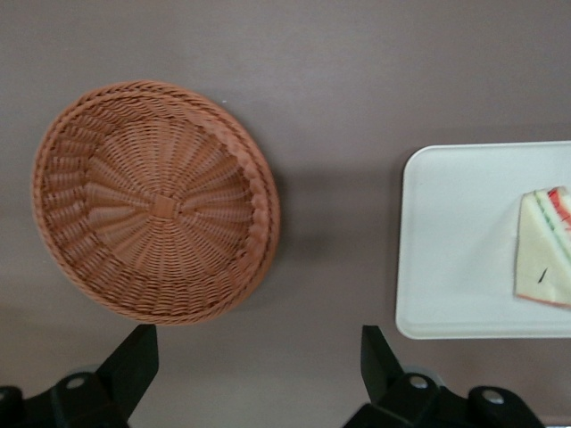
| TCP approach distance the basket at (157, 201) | 28.3 cm |
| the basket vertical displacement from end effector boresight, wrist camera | 2.8 cm up |
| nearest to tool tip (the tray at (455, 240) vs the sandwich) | the tray |
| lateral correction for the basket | 15.1 cm to the left |
